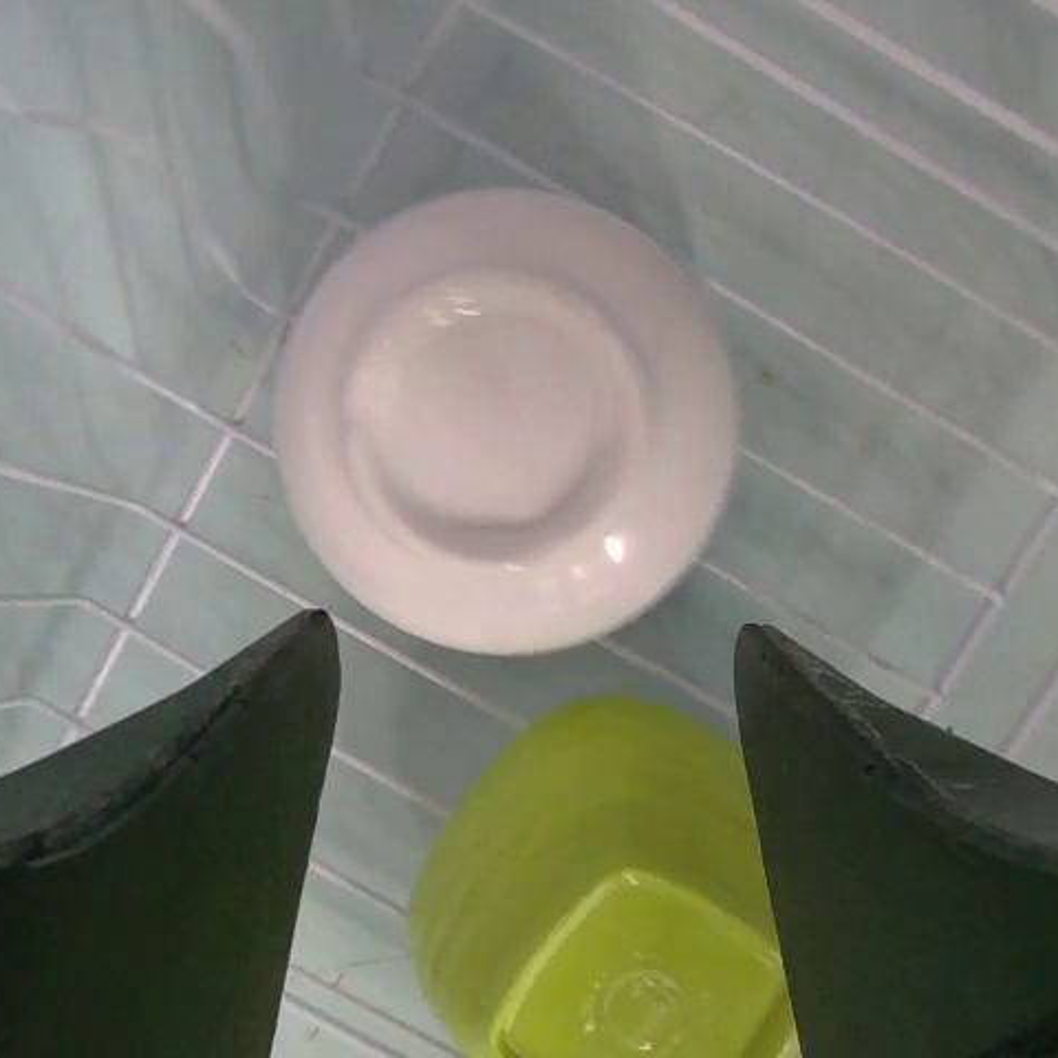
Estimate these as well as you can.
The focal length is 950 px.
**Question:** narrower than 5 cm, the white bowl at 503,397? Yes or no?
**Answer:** No

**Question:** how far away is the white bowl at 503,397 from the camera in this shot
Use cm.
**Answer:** Looks like 18.4 cm.

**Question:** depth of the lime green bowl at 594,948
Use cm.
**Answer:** The depth is 19.9 cm.

